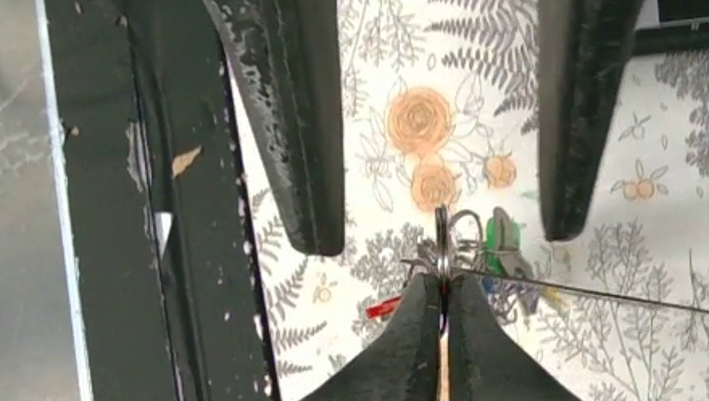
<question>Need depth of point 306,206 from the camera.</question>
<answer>111 millimetres</answer>
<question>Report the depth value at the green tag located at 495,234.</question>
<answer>387 millimetres</answer>
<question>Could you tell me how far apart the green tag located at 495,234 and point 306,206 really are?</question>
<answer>290 millimetres</answer>
